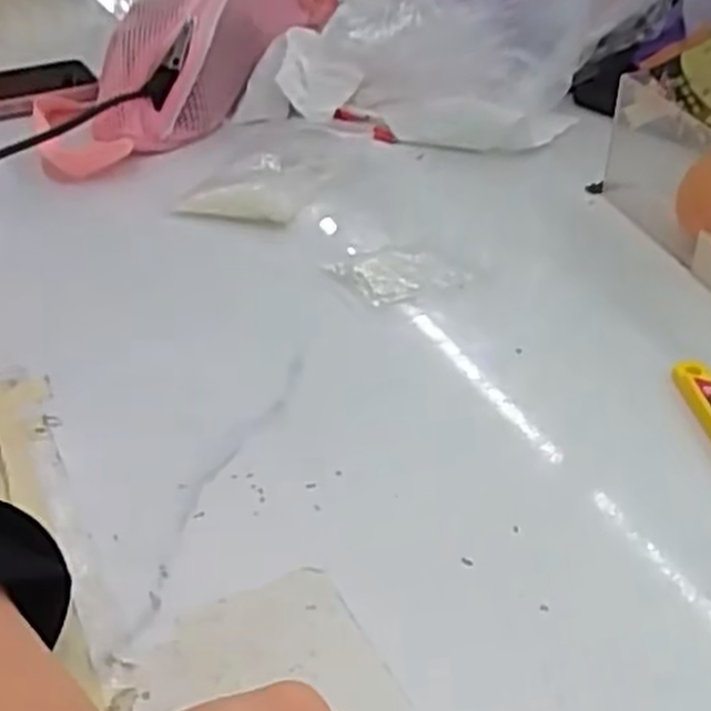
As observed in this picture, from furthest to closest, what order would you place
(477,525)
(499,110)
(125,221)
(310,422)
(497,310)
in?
(499,110) > (125,221) > (497,310) > (310,422) > (477,525)

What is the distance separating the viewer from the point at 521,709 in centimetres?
27.1

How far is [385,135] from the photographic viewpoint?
62.0 centimetres

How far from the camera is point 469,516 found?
337mm

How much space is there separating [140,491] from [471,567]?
0.438 ft

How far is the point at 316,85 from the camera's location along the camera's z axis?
0.663 metres

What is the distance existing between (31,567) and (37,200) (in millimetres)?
357

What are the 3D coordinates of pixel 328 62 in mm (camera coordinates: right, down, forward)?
(-20, -206, 651)

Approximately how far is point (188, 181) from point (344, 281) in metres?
0.172

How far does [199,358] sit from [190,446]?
0.210 feet

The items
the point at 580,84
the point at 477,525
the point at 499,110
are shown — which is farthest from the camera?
the point at 580,84

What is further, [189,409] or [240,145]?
[240,145]

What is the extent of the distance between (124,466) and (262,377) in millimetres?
78

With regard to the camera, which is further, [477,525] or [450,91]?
[450,91]

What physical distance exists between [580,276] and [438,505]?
19.0 centimetres

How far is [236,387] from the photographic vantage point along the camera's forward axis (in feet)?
1.322

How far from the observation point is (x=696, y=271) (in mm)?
481

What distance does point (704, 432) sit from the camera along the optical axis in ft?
1.227

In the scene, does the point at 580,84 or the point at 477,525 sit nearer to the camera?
the point at 477,525

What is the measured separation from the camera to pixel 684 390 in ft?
1.290

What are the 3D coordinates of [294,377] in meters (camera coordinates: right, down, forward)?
(-0.029, 0.011, 0.409)

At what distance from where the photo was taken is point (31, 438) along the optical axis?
371mm

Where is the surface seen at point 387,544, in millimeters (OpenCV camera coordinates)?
(12, 71, 327)
